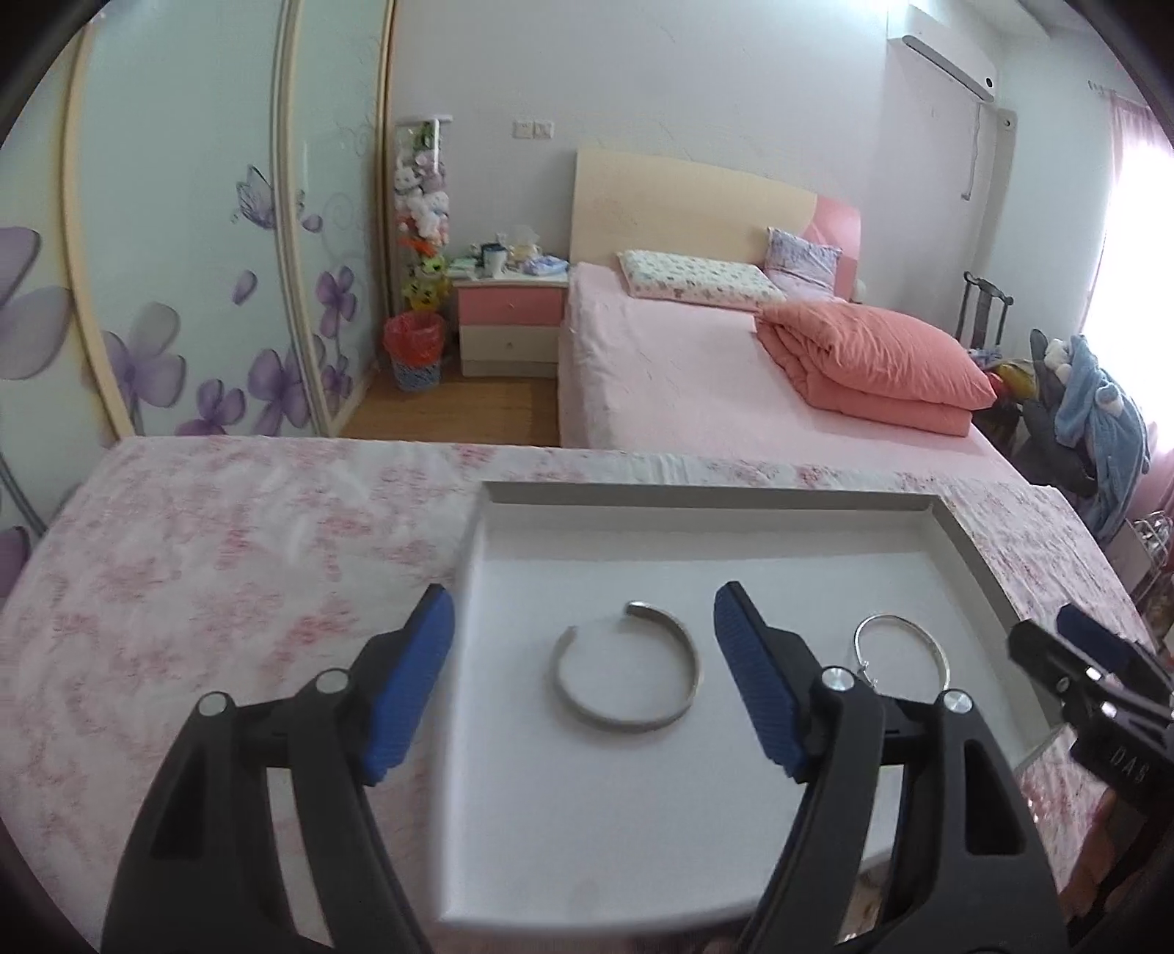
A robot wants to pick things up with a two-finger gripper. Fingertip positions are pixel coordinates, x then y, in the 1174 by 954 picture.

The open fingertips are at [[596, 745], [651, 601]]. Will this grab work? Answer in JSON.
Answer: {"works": true}

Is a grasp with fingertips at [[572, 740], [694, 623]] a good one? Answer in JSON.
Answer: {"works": true}

